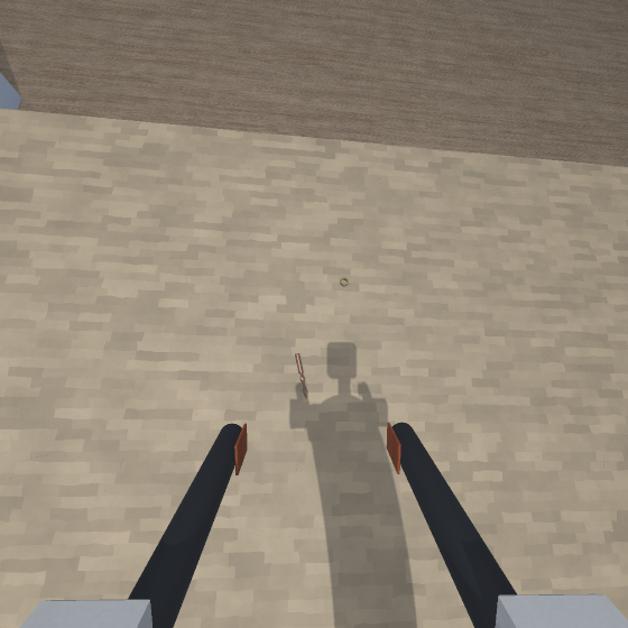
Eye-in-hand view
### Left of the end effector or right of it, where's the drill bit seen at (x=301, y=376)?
Left.

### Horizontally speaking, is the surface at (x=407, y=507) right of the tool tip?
Yep.

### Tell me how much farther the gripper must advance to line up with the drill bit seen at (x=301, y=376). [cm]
About 29.4 centimeters.

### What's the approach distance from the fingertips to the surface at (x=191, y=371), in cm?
About 28.9 centimeters.

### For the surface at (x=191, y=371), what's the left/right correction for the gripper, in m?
Left: 0.169 meters.

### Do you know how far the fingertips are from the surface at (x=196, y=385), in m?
About 0.335 meters.

